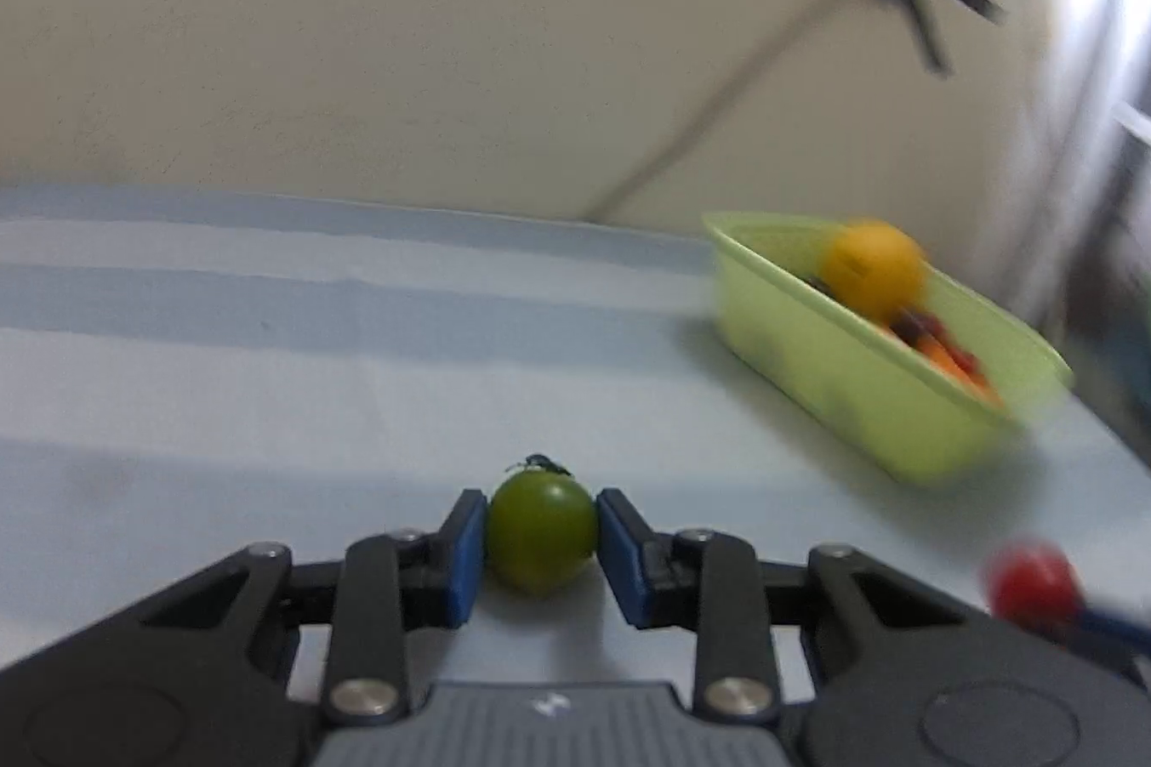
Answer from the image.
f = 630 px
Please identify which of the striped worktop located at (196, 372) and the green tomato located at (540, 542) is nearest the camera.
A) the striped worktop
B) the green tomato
B)
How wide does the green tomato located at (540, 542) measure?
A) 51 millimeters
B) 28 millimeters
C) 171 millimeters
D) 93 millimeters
B)
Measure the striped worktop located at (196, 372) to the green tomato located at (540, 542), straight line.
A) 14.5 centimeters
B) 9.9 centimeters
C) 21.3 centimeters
A)
